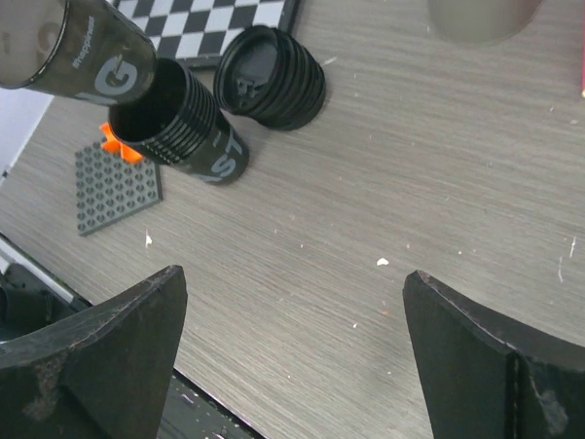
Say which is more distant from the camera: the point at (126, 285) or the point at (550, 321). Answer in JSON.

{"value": "point at (126, 285)"}

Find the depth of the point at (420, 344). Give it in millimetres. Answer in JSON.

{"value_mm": 128}

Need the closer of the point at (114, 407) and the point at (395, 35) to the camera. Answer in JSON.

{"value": "point at (114, 407)"}

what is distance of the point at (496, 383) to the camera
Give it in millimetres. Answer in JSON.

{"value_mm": 78}

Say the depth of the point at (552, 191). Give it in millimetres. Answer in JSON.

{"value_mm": 346}

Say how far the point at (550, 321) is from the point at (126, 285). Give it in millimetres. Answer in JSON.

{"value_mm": 434}

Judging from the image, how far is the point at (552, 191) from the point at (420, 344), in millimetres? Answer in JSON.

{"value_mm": 289}

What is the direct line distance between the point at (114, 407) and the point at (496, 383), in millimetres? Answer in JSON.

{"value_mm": 81}

